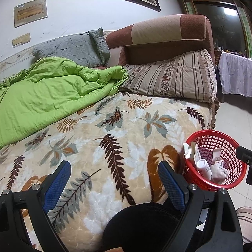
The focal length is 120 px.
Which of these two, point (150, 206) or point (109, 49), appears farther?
point (109, 49)

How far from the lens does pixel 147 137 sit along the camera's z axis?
350mm

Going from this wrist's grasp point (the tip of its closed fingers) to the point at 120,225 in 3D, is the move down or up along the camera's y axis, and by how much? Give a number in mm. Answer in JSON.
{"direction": "down", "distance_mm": 106}

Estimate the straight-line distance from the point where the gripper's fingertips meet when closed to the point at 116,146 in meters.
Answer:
0.21

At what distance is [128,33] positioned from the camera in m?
0.76

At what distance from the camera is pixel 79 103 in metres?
0.62

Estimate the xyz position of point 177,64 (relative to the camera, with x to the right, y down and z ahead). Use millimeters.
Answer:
(307, -358, 586)

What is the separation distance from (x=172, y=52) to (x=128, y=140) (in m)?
0.69

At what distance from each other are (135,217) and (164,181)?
0.09 meters

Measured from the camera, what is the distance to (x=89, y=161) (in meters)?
0.30

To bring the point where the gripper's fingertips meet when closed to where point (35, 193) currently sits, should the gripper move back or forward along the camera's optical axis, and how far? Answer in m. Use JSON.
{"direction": "back", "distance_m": 0.075}

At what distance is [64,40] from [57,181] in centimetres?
105.1

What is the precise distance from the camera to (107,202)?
20.3 cm

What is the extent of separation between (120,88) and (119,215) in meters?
0.73

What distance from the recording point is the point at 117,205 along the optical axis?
0.20 m

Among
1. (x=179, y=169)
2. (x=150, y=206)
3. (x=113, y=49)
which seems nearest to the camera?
(x=150, y=206)

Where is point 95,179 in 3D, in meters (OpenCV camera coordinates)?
(-0.069, 0.124, 0.247)

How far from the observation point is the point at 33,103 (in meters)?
0.54

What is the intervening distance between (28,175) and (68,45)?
0.95 meters

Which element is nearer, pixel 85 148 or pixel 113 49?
pixel 85 148

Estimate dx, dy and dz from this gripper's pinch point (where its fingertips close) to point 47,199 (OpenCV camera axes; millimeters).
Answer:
(-40, 12, -73)

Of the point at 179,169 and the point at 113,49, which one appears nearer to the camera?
the point at 179,169

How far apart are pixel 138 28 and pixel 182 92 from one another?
635mm

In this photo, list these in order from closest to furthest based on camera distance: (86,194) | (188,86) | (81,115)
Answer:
(86,194)
(188,86)
(81,115)

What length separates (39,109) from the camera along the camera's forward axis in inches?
21.61

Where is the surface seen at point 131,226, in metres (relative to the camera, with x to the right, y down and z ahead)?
(0.011, 0.142, 0.123)

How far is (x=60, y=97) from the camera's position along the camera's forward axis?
638mm
